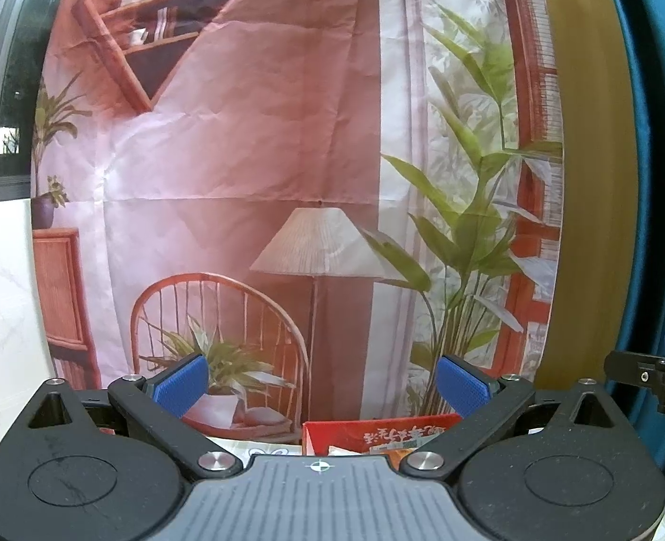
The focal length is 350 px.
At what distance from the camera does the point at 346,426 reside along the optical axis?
497 mm

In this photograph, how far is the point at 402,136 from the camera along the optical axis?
0.591 meters

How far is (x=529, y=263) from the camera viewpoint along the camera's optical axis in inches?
24.56

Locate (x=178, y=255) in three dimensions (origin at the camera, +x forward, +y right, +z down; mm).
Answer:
(663, -308, -31)

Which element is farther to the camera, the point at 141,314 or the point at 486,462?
the point at 141,314

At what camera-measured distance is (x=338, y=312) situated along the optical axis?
2.151ft

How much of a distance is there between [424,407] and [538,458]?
2.436ft

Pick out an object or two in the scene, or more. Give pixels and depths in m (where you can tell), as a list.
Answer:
- printed cloth backdrop (280, 166): 0.617 m
- patterned tablecloth (261, 450)

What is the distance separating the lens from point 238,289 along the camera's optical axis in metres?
0.654

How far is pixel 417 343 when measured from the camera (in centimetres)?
68.4

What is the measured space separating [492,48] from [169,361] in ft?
3.102

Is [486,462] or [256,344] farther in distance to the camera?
[256,344]

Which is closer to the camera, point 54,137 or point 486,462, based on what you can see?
point 486,462

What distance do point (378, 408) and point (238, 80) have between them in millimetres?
736

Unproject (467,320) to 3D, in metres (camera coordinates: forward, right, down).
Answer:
(0.667, 0.271, 0.100)

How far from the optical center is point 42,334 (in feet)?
2.586

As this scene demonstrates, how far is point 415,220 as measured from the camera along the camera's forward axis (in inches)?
24.45

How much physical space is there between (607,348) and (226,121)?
99.6 cm
